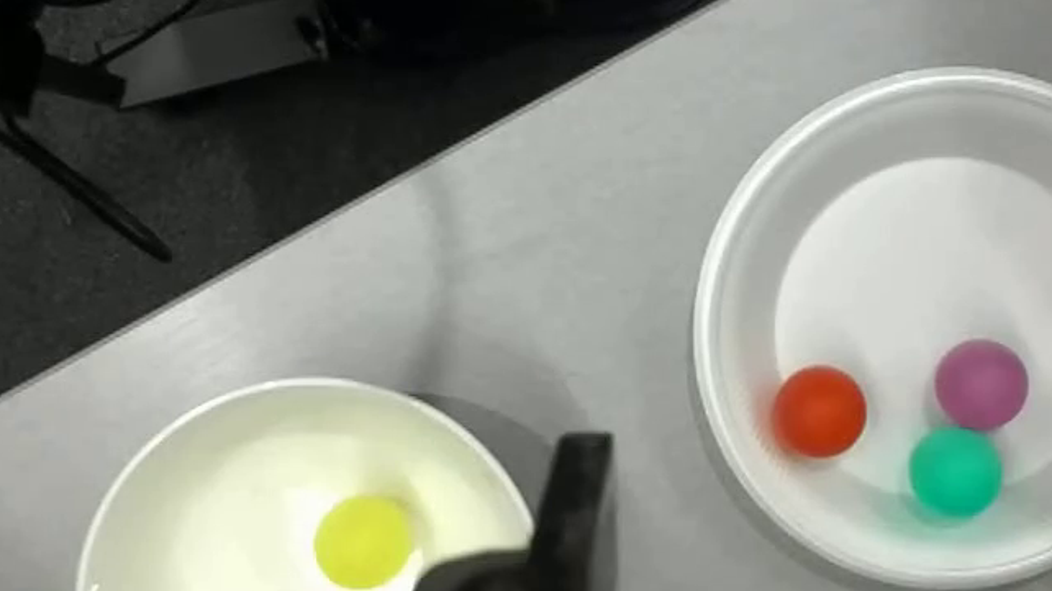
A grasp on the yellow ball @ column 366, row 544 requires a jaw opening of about 4.0 cm.
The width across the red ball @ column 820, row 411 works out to 4.2 cm.
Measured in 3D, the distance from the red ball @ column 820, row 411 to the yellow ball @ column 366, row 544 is 19.6 cm.
